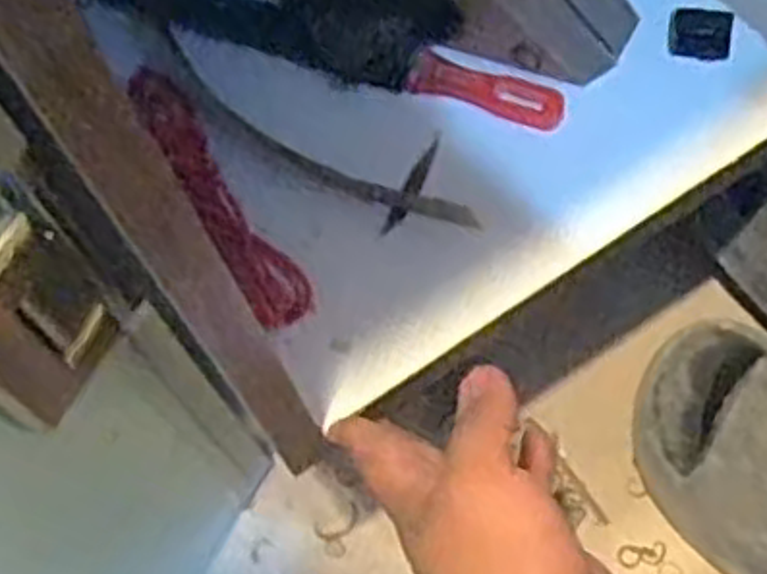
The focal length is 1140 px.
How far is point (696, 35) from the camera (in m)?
0.583
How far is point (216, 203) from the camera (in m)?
0.524
